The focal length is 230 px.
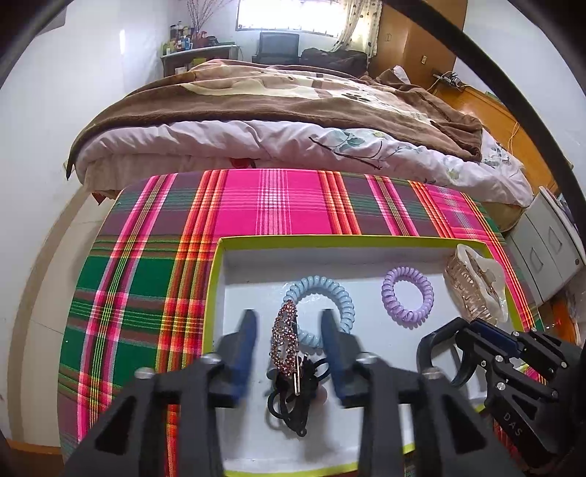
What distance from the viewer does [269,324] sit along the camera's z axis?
151mm

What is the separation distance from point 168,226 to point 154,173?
0.396m

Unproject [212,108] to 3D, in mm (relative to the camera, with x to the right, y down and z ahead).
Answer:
(-211, -397, 484)

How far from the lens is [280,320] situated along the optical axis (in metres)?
0.133

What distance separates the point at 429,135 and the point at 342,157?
20.90 inches

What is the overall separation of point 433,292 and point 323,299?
0.104 m

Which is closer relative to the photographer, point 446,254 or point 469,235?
point 446,254

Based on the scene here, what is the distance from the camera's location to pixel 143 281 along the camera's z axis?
0.158m

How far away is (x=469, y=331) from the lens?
128 millimetres

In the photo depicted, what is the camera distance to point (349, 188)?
25.9 cm

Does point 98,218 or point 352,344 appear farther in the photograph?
point 98,218

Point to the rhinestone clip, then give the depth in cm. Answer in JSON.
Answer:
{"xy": [285, 343], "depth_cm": 12.1}

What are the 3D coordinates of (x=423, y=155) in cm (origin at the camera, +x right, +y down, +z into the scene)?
(37.1, -28.2, 50.4)

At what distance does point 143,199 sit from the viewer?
0.710 feet

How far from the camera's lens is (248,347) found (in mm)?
95

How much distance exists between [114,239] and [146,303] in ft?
0.307

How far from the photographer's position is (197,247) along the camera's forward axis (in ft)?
0.610

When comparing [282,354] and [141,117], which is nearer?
[282,354]

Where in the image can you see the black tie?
(293, 396)
